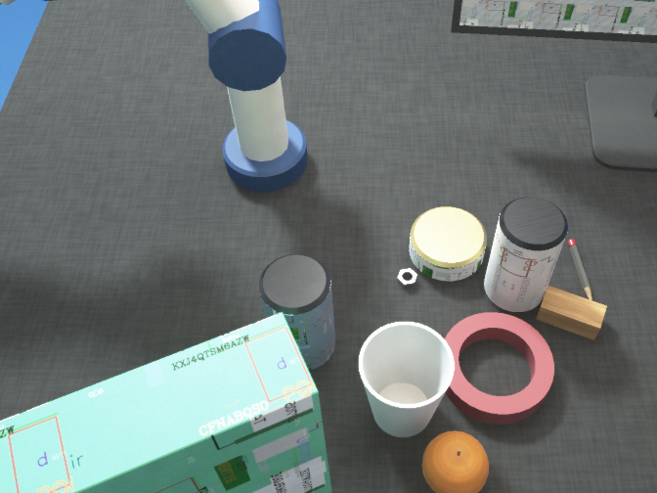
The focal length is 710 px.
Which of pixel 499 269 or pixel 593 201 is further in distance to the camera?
pixel 593 201

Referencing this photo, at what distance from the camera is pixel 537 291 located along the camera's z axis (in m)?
0.727

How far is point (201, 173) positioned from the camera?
903 mm

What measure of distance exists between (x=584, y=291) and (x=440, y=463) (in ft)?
0.905

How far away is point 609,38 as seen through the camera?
32.19 inches

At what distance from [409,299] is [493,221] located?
0.150 meters

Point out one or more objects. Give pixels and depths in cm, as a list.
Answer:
- pencil (580, 268): 78.2 cm
- can (301, 304): 63.8 cm

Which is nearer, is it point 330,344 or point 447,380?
point 447,380

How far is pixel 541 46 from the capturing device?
102.1cm

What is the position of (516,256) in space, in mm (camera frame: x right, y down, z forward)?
(182, 10, 683)

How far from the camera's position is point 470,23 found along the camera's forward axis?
2.712ft

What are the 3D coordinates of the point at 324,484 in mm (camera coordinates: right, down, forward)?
(-3, 180, 539)

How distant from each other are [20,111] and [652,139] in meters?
0.837

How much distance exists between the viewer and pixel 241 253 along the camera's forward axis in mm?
826

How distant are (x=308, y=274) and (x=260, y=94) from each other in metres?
0.234

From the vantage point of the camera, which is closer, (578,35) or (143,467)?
(143,467)

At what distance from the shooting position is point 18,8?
2532mm

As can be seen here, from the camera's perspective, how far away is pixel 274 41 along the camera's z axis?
0.710 m
